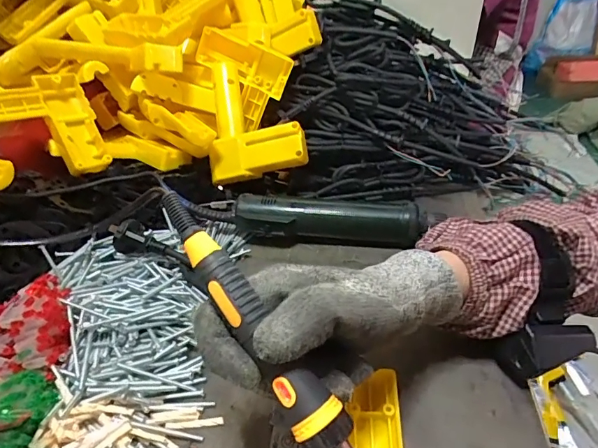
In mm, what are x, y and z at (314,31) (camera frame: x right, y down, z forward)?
(18, -236, 514)

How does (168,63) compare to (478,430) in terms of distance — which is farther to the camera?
(168,63)

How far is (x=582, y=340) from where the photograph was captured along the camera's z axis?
30.9cm

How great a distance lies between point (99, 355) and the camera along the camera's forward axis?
318 mm

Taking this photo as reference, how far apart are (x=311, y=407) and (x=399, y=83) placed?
1.433 feet

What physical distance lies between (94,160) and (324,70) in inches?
12.18

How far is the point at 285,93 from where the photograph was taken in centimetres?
54.2

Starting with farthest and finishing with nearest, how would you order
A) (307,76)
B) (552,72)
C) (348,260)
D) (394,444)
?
(552,72) > (307,76) > (348,260) > (394,444)

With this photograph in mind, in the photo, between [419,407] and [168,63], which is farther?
[168,63]

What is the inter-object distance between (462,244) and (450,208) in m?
0.219

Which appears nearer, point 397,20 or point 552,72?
point 397,20

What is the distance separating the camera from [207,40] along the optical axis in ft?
1.698

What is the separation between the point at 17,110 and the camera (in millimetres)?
452

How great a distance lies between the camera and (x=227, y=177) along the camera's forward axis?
46.5cm

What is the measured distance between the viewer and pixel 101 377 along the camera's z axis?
11.87 inches

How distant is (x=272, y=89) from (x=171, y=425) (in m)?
0.387

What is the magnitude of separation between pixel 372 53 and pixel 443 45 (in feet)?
0.337

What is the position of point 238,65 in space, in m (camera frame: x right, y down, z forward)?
(-0.074, -0.194, 0.518)

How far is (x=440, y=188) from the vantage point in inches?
19.55

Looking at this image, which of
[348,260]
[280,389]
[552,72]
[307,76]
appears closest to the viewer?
[280,389]

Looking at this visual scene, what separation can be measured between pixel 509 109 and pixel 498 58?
47.7cm

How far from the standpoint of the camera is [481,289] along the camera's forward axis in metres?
0.280

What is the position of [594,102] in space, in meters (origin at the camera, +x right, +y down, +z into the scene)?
(1.326, -0.546, 1.890)
